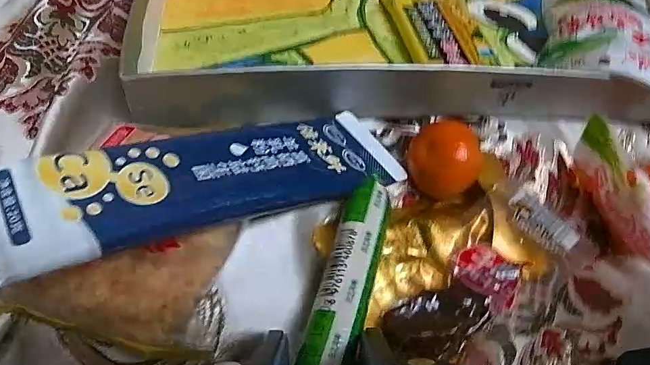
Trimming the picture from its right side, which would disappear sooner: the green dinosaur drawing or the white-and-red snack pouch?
the white-and-red snack pouch
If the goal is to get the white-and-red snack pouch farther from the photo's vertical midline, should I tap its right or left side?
left
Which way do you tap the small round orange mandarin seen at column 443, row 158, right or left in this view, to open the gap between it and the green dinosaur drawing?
right
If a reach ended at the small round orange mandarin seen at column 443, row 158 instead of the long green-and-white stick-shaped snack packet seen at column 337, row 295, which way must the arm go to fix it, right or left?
left
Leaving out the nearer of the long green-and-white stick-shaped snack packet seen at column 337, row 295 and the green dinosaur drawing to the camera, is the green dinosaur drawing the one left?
yes
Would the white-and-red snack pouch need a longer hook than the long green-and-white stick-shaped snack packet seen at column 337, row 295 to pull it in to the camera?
yes
